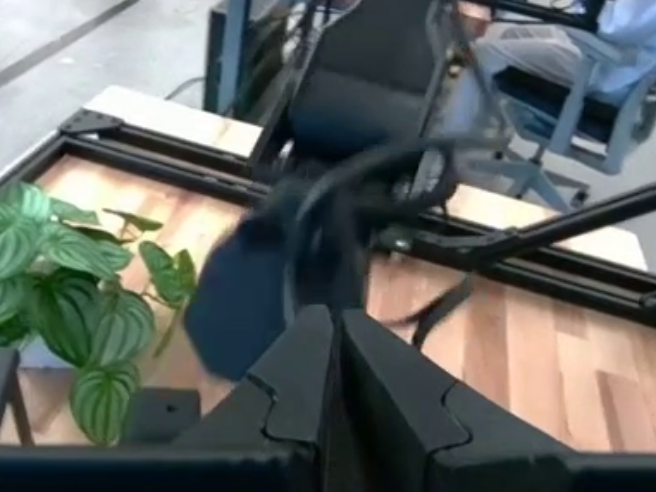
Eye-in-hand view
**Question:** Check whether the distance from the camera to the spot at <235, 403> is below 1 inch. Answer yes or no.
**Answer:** no

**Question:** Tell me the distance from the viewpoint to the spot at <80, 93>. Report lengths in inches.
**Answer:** about 94.3 inches

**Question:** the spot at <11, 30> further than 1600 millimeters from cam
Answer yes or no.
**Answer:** yes

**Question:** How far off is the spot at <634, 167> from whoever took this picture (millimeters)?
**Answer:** about 2799 millimeters

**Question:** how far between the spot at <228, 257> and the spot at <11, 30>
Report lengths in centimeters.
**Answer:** about 320.0 centimeters

